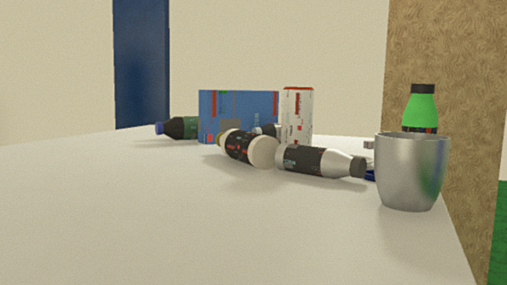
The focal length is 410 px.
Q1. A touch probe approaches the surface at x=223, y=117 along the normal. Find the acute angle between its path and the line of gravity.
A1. ~90 degrees

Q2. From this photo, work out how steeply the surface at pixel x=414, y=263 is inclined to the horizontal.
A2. ~0 degrees

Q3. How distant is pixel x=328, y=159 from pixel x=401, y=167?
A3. ~16 cm

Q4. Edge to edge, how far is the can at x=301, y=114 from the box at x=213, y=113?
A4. ~25 cm

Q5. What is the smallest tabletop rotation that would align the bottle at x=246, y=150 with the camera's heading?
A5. ~29 degrees

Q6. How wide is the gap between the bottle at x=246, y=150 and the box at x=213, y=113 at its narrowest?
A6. ~12 cm

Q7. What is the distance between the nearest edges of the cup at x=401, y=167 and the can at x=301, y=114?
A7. ~19 cm

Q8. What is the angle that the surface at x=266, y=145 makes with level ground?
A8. ~90 degrees

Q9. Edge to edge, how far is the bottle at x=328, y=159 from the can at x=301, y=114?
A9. ~1 cm

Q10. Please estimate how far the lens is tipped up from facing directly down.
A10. ~82 degrees

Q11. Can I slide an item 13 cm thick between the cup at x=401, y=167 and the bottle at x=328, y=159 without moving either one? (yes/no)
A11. no

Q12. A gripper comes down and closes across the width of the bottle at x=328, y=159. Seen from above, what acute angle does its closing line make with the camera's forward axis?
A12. ~38 degrees

